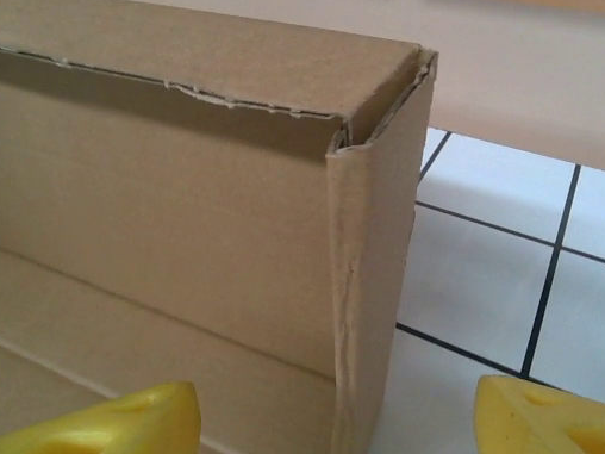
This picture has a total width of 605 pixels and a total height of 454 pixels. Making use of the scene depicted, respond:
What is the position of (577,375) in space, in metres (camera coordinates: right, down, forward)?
(0.132, 0.071, 0.217)

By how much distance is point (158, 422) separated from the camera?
0.076 metres

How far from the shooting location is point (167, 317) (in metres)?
0.254

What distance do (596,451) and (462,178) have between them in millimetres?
284

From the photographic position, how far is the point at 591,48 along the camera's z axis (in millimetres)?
306

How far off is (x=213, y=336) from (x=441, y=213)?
16.5 centimetres

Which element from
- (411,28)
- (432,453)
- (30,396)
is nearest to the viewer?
(432,453)

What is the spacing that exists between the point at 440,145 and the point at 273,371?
228 millimetres

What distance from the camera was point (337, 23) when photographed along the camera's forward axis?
1.283 feet

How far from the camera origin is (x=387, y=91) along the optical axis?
10.1 centimetres

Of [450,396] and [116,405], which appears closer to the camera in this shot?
[116,405]

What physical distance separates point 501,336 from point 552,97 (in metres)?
0.200

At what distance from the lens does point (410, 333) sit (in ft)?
0.791

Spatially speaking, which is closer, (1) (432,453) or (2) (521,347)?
(1) (432,453)

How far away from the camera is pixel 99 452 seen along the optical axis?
2.78 inches

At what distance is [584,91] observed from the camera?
32.3 centimetres

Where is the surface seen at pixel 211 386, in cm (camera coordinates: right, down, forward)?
(-4.3, 7.6, 22.5)
